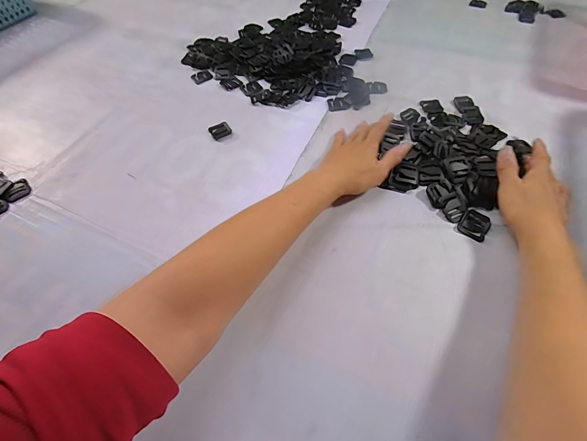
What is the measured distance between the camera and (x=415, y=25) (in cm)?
62.9

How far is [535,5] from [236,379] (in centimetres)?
92.0

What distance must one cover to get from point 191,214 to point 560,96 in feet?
1.951

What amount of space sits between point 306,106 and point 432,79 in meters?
0.226

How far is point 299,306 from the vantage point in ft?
1.008

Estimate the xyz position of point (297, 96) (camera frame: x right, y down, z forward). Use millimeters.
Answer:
(7, -206, 502)

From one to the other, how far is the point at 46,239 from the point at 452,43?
0.742 metres

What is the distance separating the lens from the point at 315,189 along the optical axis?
0.309 metres

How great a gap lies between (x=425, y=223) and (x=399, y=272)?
0.253 feet

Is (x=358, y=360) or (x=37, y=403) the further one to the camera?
(x=358, y=360)

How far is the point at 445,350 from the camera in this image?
0.913 ft

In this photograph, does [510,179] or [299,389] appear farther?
[510,179]

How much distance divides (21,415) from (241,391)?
0.165 m

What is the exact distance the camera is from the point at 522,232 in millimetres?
302

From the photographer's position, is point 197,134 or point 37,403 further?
point 197,134

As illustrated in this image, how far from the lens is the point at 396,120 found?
0.458 metres

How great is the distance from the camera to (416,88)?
50.4cm

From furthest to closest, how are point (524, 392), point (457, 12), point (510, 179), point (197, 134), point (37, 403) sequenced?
point (457, 12)
point (197, 134)
point (510, 179)
point (524, 392)
point (37, 403)

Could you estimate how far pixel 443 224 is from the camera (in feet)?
1.175

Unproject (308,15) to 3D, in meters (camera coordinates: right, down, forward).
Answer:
(0.034, -0.454, 0.667)

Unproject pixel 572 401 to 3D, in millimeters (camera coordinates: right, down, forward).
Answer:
(167, 108, 180)

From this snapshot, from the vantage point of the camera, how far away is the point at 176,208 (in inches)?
15.08

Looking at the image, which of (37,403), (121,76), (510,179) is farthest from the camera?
(121,76)
